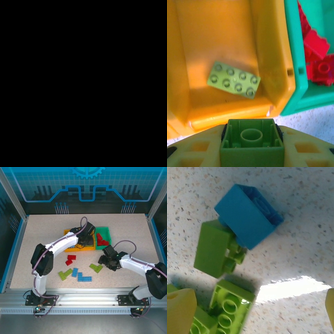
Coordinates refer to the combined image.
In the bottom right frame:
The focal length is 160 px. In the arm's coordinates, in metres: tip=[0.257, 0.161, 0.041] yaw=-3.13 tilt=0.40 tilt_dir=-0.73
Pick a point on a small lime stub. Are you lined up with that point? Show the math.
Small lime stub: pixel (214, 248)
Spot straight below the gripper: (272, 274)
Gap right in the picture ~ -0.028 m
Gap up in the picture ~ 0.027 m
Picture right, in the arm's axes = (cos(yaw), sin(yaw)) = (cos(-3.13), sin(-3.13)) = (-1.000, -0.012)
Picture up, in the arm's axes = (-sin(yaw), cos(yaw)) = (0.012, -1.000)
Move = gap right * picture right + gap up * picture up = -0.028 * (-1.000, -0.012) + 0.027 * (0.012, -1.000) = (0.028, -0.027) m
Goal = tip + move = (0.257, 0.161) + (0.028, -0.027) = (0.285, 0.134) m
Length of the move = sqrt(0.028**2 + (-0.027)**2) = 0.039 m
Lined up (within 0.02 m)? 0.039 >= 0.02, so no
